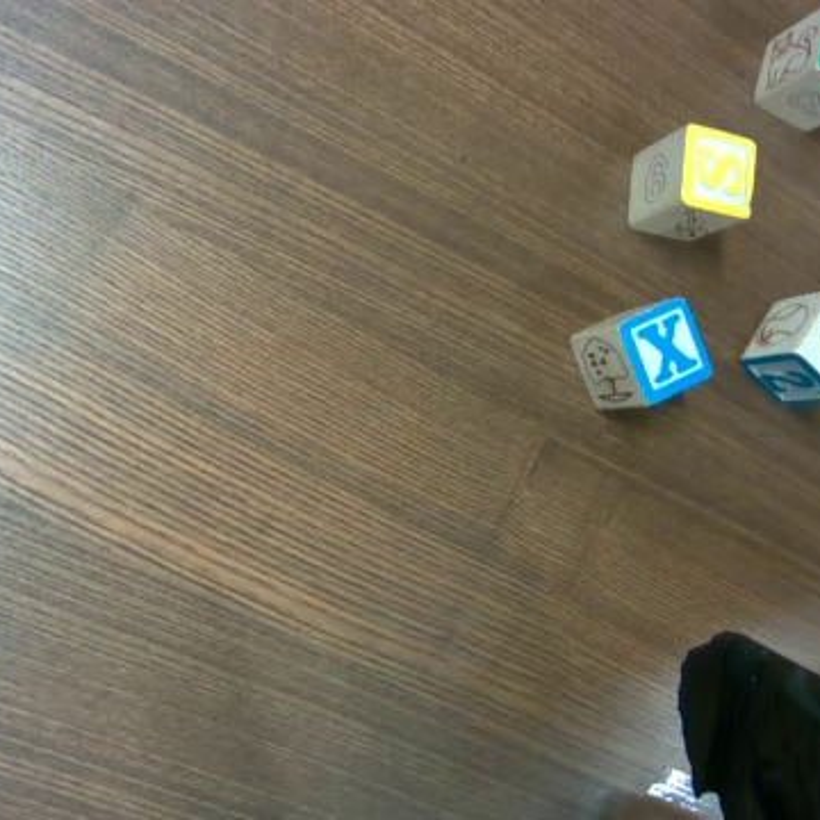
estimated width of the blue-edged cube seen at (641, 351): 4 cm
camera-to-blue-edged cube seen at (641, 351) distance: 25 cm
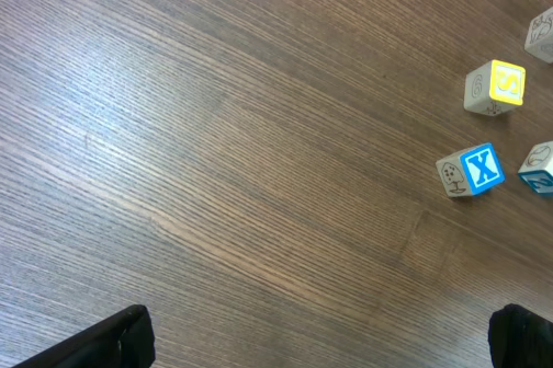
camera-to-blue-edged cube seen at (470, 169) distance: 25 cm
